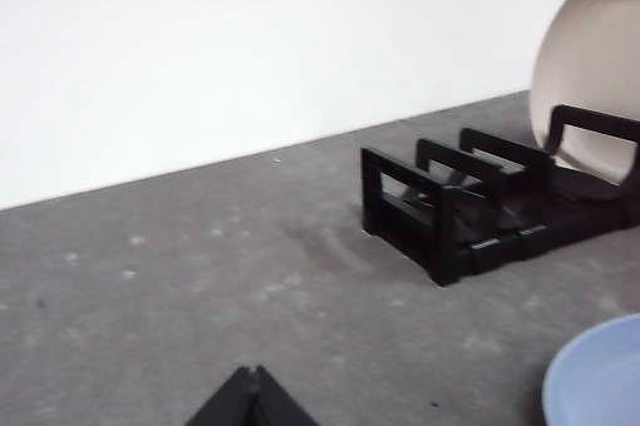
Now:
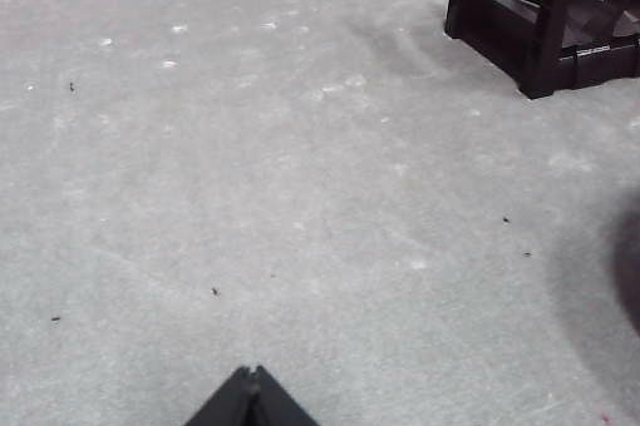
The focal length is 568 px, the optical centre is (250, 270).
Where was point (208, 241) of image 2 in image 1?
out of view
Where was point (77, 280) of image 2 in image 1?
out of view
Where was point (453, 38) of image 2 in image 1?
[372, 234]
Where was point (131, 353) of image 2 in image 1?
out of view
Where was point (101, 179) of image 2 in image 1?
[70, 395]
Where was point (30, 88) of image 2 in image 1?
[2, 307]
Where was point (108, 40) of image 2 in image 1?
[73, 255]
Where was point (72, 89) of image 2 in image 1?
[41, 305]
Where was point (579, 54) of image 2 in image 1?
[473, 247]
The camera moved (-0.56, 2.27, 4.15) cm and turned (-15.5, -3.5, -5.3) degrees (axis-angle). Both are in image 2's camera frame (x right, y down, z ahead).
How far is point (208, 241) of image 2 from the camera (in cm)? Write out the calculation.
In image 1: out of view, so can't triangulate
Estimated depth ≈ 28.5 cm
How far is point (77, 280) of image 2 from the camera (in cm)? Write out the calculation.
In image 1: out of view, so can't triangulate
Estimated depth ≈ 27.3 cm
